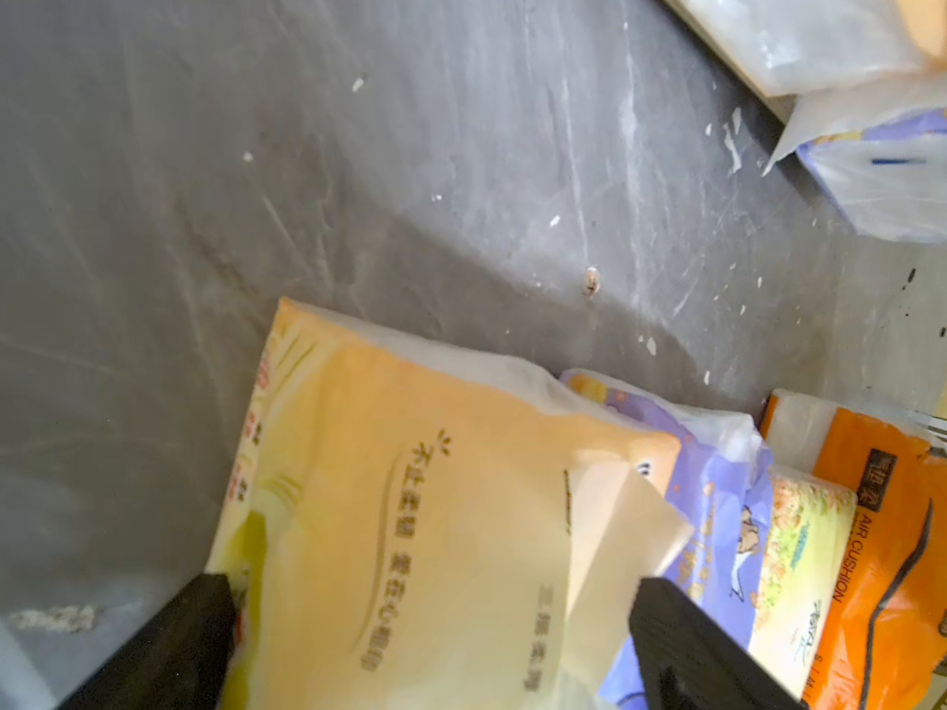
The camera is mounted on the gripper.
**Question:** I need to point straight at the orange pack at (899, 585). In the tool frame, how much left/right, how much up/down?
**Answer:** right: 223 millimetres; down: 114 millimetres

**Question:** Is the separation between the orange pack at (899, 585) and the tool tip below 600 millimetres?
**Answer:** yes

